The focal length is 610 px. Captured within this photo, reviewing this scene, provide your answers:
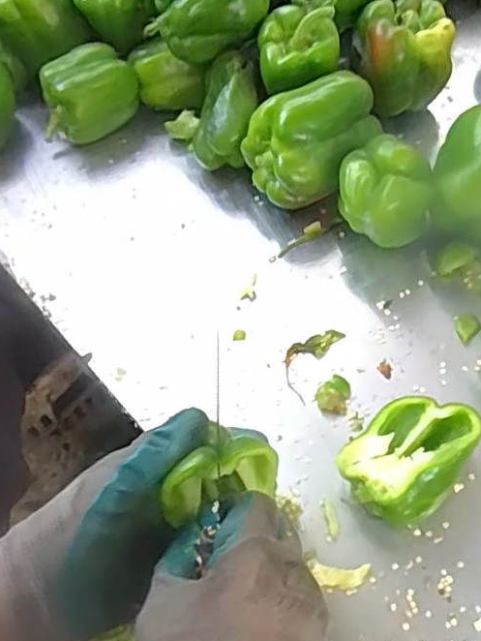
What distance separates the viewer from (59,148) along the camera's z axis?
672 millimetres

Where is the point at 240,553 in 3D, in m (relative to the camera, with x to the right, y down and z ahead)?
(0.000, 0.115, 0.296)

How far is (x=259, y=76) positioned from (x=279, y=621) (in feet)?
1.59

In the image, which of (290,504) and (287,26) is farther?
(287,26)

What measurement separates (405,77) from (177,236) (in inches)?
10.40

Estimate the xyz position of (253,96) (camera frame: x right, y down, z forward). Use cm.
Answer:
(1.3, -21.0, 59.5)

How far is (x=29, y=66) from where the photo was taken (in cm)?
69.5

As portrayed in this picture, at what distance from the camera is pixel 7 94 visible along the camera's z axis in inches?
25.26

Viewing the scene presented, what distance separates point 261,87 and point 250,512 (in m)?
0.43

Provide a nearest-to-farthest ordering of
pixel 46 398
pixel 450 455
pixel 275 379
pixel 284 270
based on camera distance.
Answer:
pixel 450 455
pixel 275 379
pixel 284 270
pixel 46 398

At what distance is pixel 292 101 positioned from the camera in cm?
54.8

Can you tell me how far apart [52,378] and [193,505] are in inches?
12.01

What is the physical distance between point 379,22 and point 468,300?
0.909 feet

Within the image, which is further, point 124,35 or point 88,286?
point 124,35

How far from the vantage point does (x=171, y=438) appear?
0.34 m

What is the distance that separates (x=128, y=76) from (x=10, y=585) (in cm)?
50.9

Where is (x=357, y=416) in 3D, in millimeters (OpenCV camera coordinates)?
(92, 76, 474)

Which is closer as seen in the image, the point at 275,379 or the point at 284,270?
the point at 275,379

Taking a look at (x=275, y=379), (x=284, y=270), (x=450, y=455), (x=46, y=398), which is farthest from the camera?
(x=46, y=398)

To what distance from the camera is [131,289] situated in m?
0.56

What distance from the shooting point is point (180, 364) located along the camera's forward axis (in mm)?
515

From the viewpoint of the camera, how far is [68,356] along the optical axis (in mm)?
617

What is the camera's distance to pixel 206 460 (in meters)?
0.34
